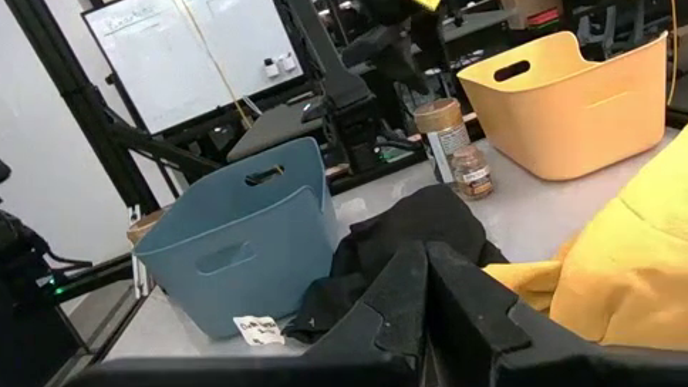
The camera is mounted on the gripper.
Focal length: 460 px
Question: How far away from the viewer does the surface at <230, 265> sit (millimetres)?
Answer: Close to 481 mm.

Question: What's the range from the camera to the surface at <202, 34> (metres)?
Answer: Close to 3.142 m.

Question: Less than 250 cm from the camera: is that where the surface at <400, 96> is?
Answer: yep

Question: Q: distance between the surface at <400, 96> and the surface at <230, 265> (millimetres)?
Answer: About 666 mm apart.

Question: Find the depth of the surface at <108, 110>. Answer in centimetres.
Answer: The depth is 74.3 cm.

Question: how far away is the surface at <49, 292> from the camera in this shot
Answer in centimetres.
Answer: Roughly 83.8 cm from the viewpoint.

